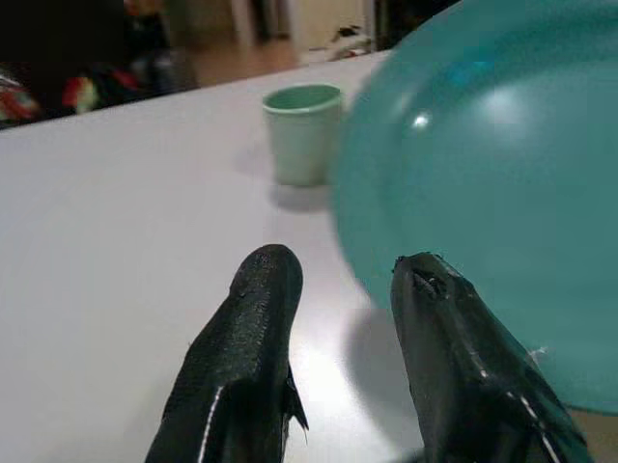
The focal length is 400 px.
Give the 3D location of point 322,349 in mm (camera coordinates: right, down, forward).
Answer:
(7, 71, 239)

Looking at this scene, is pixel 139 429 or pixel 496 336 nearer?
pixel 496 336

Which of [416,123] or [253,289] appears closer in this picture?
[253,289]

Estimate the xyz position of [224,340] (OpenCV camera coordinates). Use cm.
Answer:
(-1.4, 1.8, 6.5)

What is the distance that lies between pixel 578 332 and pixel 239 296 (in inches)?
5.31

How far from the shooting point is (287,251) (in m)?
0.093

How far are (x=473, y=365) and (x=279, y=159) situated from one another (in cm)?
33.8

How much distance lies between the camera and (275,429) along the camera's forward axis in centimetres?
6.7

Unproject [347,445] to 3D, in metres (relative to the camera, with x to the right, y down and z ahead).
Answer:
(0.018, 0.106, 0.195)

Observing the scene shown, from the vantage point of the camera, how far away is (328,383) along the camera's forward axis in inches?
8.74

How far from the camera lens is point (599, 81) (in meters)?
0.182

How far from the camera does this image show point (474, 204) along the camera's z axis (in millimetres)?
187

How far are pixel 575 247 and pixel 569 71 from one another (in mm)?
89

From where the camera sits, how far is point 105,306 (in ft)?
0.968

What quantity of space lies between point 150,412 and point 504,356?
22.1 centimetres

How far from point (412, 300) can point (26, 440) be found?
25.0 centimetres

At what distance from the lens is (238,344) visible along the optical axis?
0.063 meters

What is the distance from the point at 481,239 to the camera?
17.9 centimetres

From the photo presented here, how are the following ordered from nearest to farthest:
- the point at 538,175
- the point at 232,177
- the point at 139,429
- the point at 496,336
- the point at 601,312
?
the point at 496,336 → the point at 601,312 → the point at 538,175 → the point at 139,429 → the point at 232,177

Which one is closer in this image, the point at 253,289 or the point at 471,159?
the point at 253,289

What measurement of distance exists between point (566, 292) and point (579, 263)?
0.014 meters

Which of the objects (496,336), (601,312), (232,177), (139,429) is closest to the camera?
(496,336)

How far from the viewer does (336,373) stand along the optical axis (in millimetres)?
226
